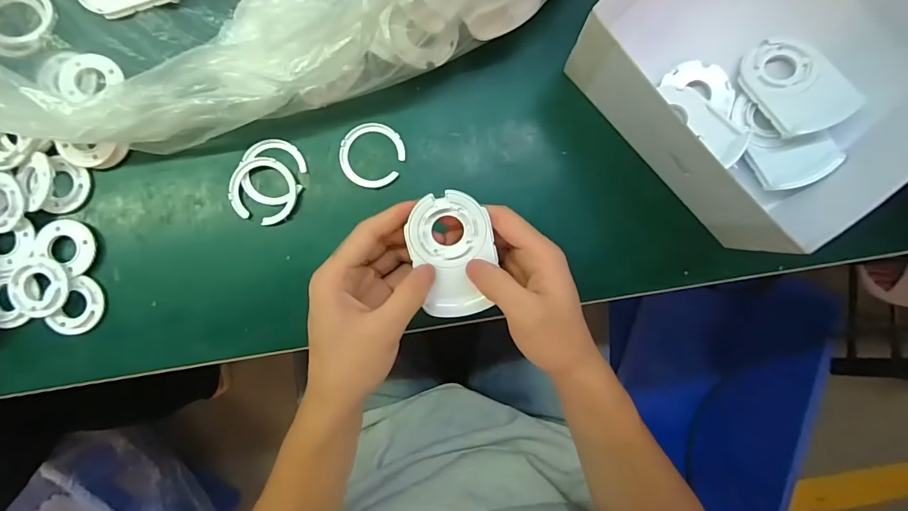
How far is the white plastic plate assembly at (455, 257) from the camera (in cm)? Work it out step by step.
Opposite edges: (451, 189), (451, 318)
Actual span ≈ 8.6 cm
Apparent span = 318 − 189 = 129 px
Focal length ≈ 430 px
Depth = focal length × actual span ÷ apparent span = 430 × 8.6 ÷ 129 = 28.7 cm
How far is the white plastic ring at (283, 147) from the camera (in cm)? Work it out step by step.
Opposite edges: (242, 156), (307, 170)
Actual span ≈ 5.2 cm
Apparent span = √((307 − 242)² + (170 − 156)²) = 66 px
Depth = focal length × actual span ÷ apparent span = 430 × 5.2 ÷ 66 = 33.9 cm
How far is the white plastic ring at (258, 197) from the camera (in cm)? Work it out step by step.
Opposite edges: (228, 188), (302, 188)
Actual span ≈ 5.8 cm
Apparent span = 302 − 228 = 74 px
Depth = focal length × actual span ÷ apparent span = 430 × 5.8 ÷ 74 = 33.7 cm
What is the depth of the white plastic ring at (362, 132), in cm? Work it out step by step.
Opposite edges: (338, 155), (405, 155)
Actual span ≈ 5.4 cm
Apparent span = 405 − 338 = 67 px
Depth = focal length × actual span ÷ apparent span = 430 × 5.4 ÷ 67 = 34.7 cm
